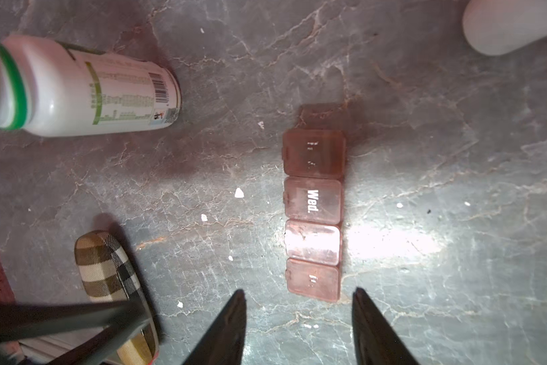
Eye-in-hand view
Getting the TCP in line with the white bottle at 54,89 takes one hundred thirty-three millimetres left and seventy-one millimetres up.
